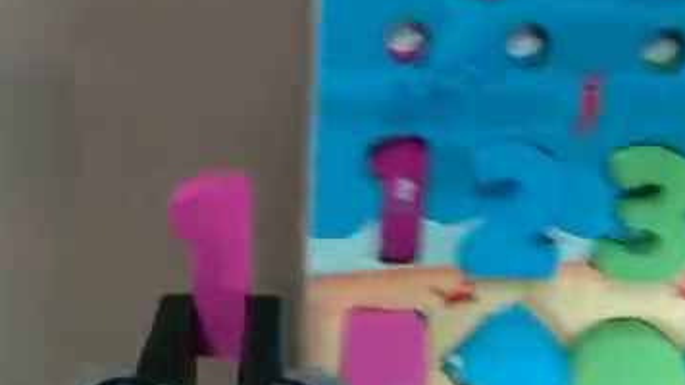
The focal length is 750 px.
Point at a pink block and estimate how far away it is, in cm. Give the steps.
Location: (385, 343)
Edges: (341, 361), (428, 361)
Apparent span = 428 - 341 = 87 px
Actual span ≈ 2.6 cm
Depth = focal length · actual span / apparent span = 750 · 2.6 / 87 = 22.4 cm
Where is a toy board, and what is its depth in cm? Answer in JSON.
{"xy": [591, 199], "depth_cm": 21.0}
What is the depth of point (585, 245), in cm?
21.4
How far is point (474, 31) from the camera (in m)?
0.203
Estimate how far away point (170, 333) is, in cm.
13.1
